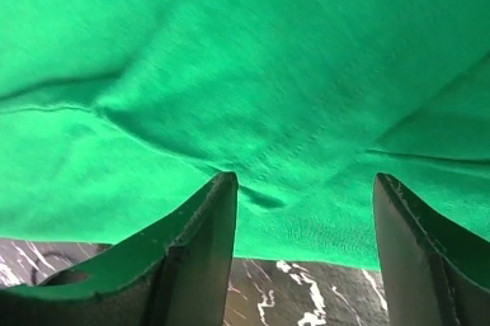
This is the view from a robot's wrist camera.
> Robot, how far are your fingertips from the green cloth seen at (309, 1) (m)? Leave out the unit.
0.053
